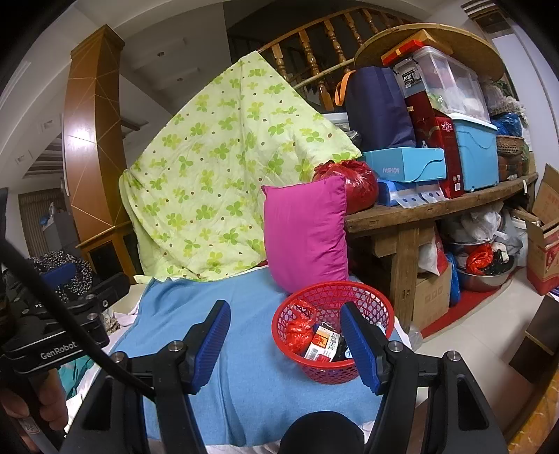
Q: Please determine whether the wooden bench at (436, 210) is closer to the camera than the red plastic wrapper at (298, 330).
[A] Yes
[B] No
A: [B]
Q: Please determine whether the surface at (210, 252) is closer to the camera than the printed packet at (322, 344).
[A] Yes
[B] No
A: [B]
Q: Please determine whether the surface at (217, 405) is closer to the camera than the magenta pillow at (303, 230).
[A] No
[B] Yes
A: [B]
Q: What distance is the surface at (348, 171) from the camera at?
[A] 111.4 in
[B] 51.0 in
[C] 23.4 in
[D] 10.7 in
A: [C]
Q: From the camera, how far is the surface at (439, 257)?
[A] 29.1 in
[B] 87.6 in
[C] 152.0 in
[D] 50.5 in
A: [A]
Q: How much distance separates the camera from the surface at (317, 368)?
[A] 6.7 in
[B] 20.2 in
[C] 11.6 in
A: [C]
